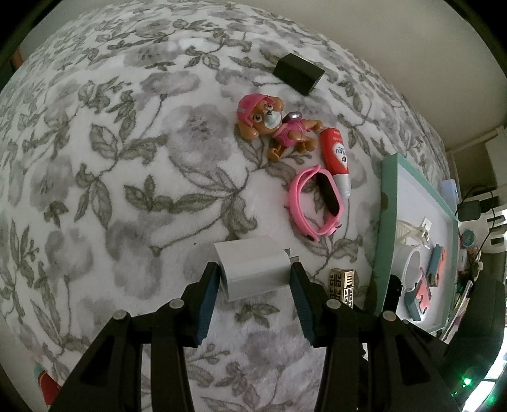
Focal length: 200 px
Scanning the photo from top to bottom, do you reach the white charger cube at <256, 266> after the toy dog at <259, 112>?
[1] no [2] yes
-> [2] yes
If the left half of the photo were blacked out, could you still see the red tube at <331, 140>?
[1] no [2] yes
-> [2] yes
Would an on-camera flash light the white charger cube at <256, 266> less strongly than the red tube?
[1] yes [2] no
-> [2] no
If the arm drove the camera straight at either of the white charger cube at <256, 266> or the red tube at the same speed, which would leave more time to stop before impact?
[1] the white charger cube [2] the red tube
-> [2] the red tube
Between saying the red tube is on the photo's right and saying it is on the photo's left, which is accurate, the second or the first?
[1] the first [2] the second
-> [1] the first
